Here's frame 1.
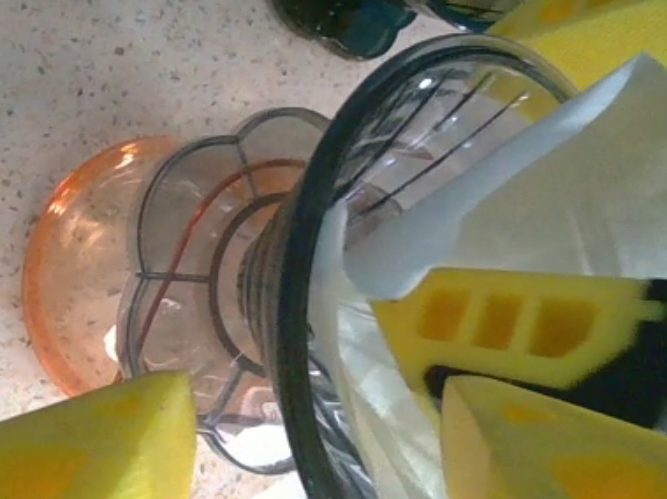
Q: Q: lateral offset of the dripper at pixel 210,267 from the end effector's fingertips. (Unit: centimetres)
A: Left by 2.7 centimeters
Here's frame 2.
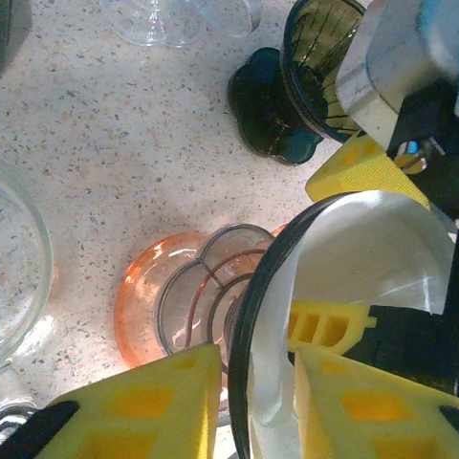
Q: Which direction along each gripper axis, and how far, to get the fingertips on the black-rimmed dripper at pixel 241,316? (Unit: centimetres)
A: Left by 0.4 centimeters; up by 1.0 centimeters; forward by 0.6 centimeters
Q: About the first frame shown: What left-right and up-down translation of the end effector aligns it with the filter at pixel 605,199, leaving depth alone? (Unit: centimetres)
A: Right by 5.4 centimeters; up by 0.8 centimeters
